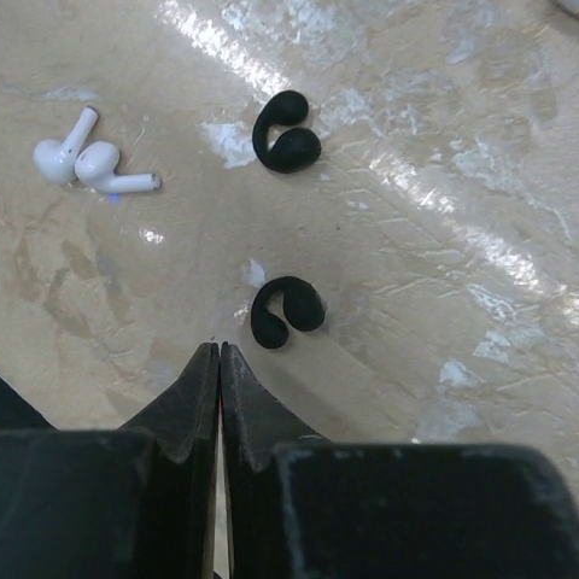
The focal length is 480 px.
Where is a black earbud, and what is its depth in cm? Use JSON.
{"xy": [296, 150], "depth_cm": 15.4}
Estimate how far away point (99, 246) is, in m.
0.189
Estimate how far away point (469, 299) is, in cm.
15.8
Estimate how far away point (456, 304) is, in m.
0.159
